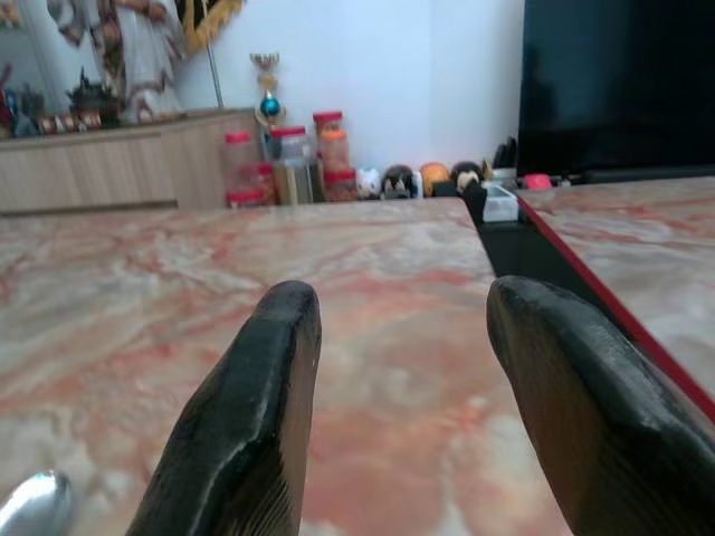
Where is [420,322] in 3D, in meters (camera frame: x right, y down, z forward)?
(0.060, 0.055, 0.417)

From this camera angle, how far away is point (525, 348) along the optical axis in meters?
0.083

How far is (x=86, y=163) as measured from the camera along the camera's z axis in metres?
1.074

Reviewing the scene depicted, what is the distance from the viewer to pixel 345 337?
401mm

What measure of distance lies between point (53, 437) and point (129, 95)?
126.1cm

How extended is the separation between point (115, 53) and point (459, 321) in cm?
136.8

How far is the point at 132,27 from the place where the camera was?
1.269 m

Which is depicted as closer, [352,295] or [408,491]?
[408,491]

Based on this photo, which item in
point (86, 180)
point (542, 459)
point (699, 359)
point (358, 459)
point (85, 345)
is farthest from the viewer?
point (86, 180)

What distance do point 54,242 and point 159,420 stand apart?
650mm

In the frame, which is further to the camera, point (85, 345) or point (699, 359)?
point (85, 345)

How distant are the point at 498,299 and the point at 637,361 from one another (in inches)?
1.38

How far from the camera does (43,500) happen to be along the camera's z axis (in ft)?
0.804

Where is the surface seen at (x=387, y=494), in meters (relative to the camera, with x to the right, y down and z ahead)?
(0.017, 0.126, 0.246)

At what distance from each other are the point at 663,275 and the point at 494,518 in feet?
1.210

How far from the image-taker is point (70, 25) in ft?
4.378

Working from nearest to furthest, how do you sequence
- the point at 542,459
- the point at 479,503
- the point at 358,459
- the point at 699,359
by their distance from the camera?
the point at 542,459 → the point at 479,503 → the point at 358,459 → the point at 699,359

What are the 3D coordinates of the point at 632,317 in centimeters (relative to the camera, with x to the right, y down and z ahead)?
(24.5, 4.9, 39.8)

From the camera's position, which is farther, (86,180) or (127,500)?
(86,180)

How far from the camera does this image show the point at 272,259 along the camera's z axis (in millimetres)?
609

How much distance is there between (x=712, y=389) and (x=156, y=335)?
0.454 meters

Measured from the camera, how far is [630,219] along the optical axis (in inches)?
26.22

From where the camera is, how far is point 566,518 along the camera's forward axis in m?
0.073
